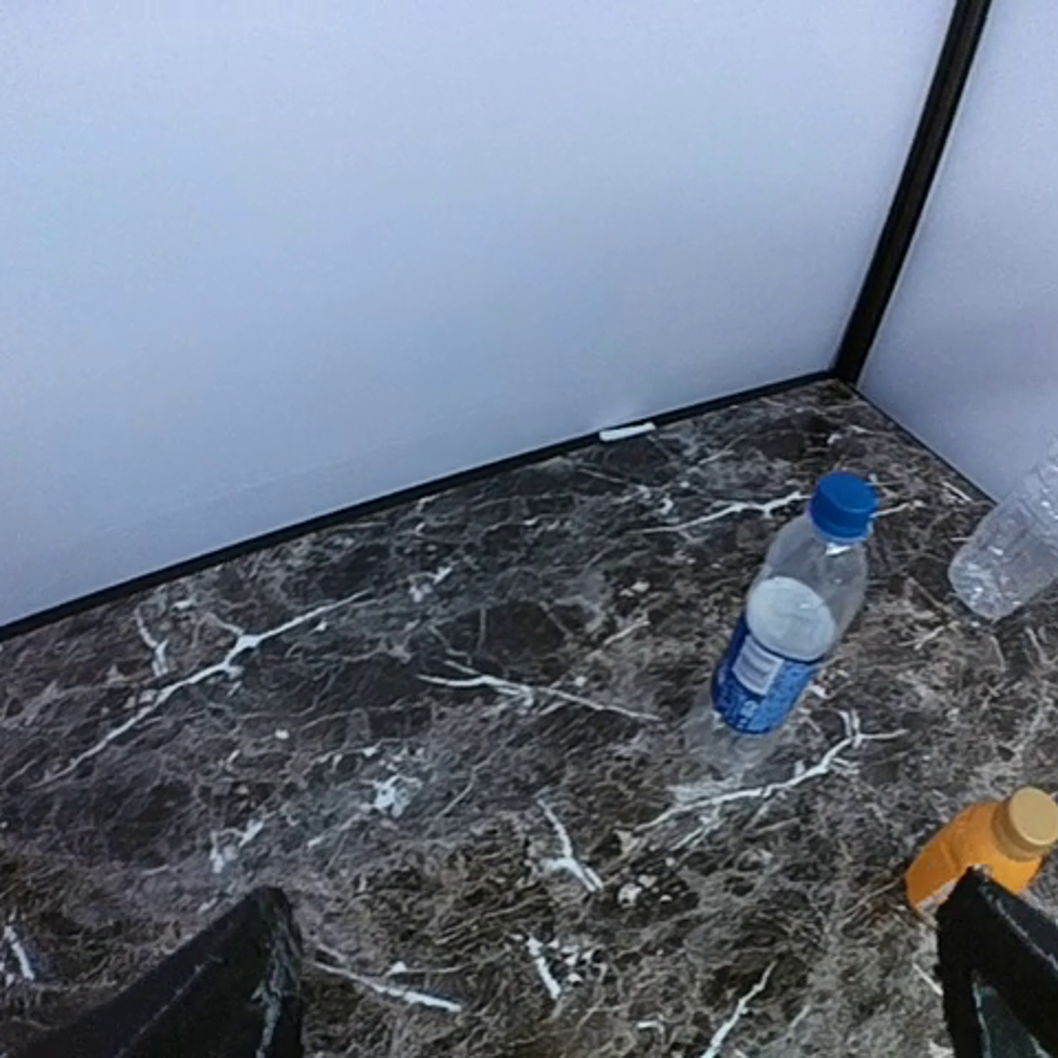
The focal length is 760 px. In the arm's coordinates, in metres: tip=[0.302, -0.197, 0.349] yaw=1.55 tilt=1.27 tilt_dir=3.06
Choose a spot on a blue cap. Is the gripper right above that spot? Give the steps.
Blue cap: at (847, 501)
Spot straight below the gripper: below the picture
Error right in the picture ≈ 0.129 m
Error up in the picture ≈ 0.235 m
Picture right, in the arm's axes = (cos(yaw), sin(yaw)) = (cos(1.55), sin(1.55)) = (0.021, 1.000)
Picture up, in the arm's axes = (-sin(yaw), cos(yaw)) = (-1.000, 0.021)
Move = error right × picture right + error up × picture up = 0.129 × (0.021, 1.000) + 0.235 × (-1.000, 0.021) = (-0.232, 0.134) m
New position = tip + move = (0.302, -0.197) + (-0.232, 0.134) = (0.070, -0.063) m
Length of the move = √((-0.232)² + 0.134²) = 0.268 m
Lined up (within 0.02 m)? 0.268 ≥ 0.02, so no
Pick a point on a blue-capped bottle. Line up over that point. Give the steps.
Blue-capped bottle: at (807, 589)
Spot straight below the gripper: below the picture
Error right in the picture ≈ 0.122 m
Error up in the picture ≈ 0.221 m
Picture right, in the arm's axes = (cos(yaw), sin(yaw)) = (cos(1.55), sin(1.55)) = (0.021, 1.000)
Picture up, in the arm's axes = (-sin(yaw), cos(yaw)) = (-1.000, 0.021)
Move = error right × picture right + error up × picture up = 0.122 × (0.021, 1.000) + 0.221 × (-1.000, 0.021) = (-0.218, 0.127) m
New position = tip + move = (0.302, -0.197) + (-0.218, 0.127) = (0.084, -0.070) m
Length of the move = √((-0.218)² + 0.127²) = 0.252 m
Lined up already (within 0.02 m)? 0.252 ≥ 0.02, so no
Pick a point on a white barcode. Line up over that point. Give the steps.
White barcode: at (759, 666)
Spot straight below the gripper: below the picture
Error right in the picture ≈ 0.115 m
Error up in the picture ≈ 0.220 m
Picture right, in the arm's axes = (cos(yaw), sin(yaw)) = (cos(1.55), sin(1.55)) = (0.021, 1.000)
Picture up, in the arm's axes = (-sin(yaw), cos(yaw)) = (-1.000, 0.021)
Move = error right × picture right + error up × picture up = 0.115 × (0.021, 1.000) + 0.220 × (-1.000, 0.021) = (-0.218, 0.120) m
New position = tip + move = (0.302, -0.197) + (-0.218, 0.120) = (0.084, -0.077) m
Length of the move = √((-0.218)² + 0.120²) = 0.249 m
Lined up already (within 0.02 m)? 0.249 ≥ 0.02, so no
